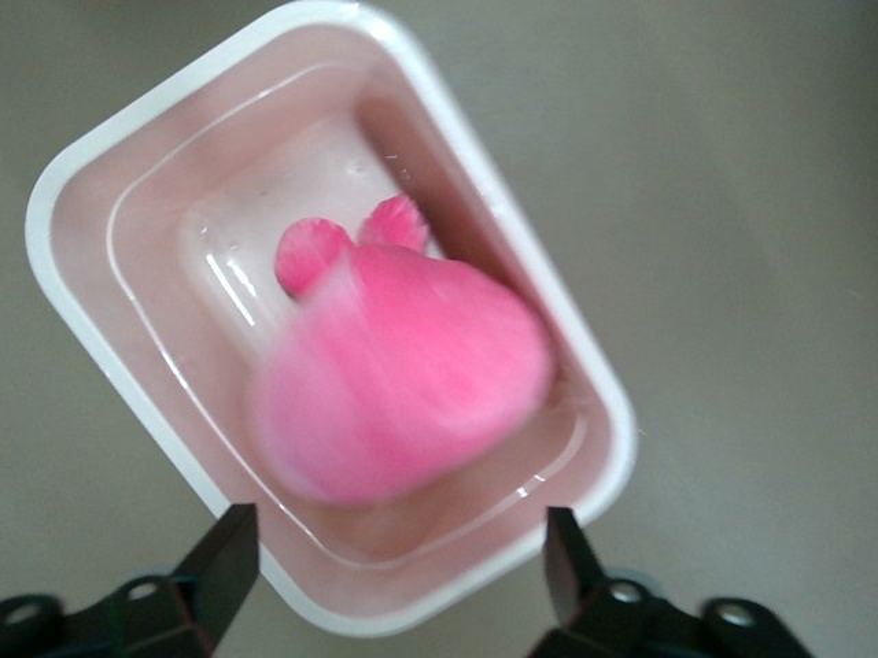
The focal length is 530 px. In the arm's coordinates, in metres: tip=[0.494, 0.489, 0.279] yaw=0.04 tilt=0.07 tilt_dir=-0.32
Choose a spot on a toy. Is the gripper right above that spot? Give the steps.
Toy: at (405, 391)
Spot straight below the gripper: (406, 413)
Offset right in the picture ≈ 0.000 m
Offset up in the picture ≈ 0.011 m
Picture right, in the arm's axes = (cos(yaw), sin(yaw)) = (cos(0.04), sin(0.04)) = (0.999, 0.040)
Picture up, in the arm's axes = (-sin(yaw), cos(yaw)) = (-0.040, 0.999)
Move = offset right × picture right + offset up × picture up = 0.000 × (0.999, 0.040) + 0.011 × (-0.040, 0.999) = (0.000, 0.011) m
Target = tip + move = (0.494, 0.489) + (0.000, 0.011) = (0.494, 0.500) m
Distance to move = √(0.000² + 0.011²) = 0.011 m
Lined up (within 0.02 m)? 0.011 < 0.02, so yes
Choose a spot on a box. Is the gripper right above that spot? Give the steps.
Box: at (82, 178)
Spot straight below the gripper: (406, 413)
Offset right in the picture ≈ -0.175 m
Offset up in the picture ≈ 0.127 m
Picture right, in the arm's axes = (cos(yaw), sin(yaw)) = (cos(0.04), sin(0.04)) = (0.999, 0.040)
Picture up, in the arm's axes = (-sin(yaw), cos(yaw)) = (-0.040, 0.999)
Move = offset right × picture right + offset up × picture up = -0.175 × (0.999, 0.040) + 0.127 × (-0.040, 0.999) = (-0.180, 0.120) m
Target = tip + move = (0.494, 0.489) + (-0.180, 0.120) = (0.314, 0.609) m
Distance to move = √((-0.180)² + 0.120²) = 0.216 m
Lined up (within 0.02 m)? 0.216 ≥ 0.02, so no
